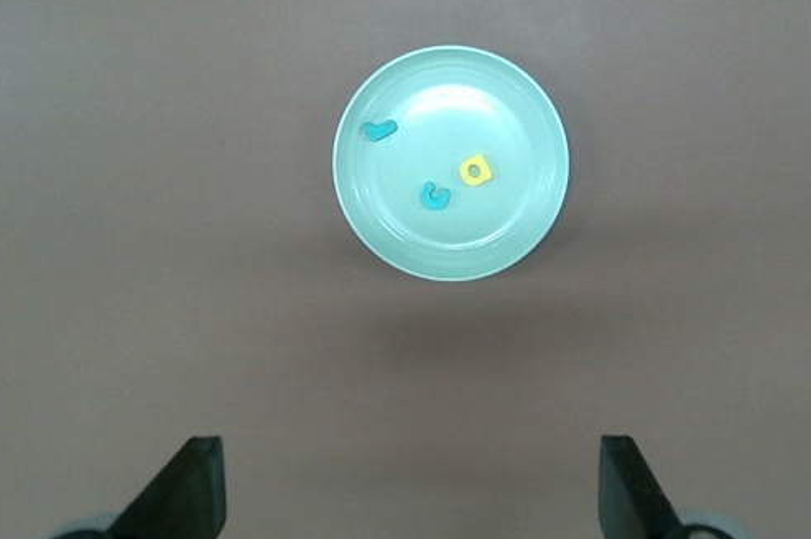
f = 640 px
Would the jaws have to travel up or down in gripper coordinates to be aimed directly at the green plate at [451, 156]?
Up
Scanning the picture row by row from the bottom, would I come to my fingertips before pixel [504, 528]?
No
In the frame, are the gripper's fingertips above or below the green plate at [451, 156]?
Below
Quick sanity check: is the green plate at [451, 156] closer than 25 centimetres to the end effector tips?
No
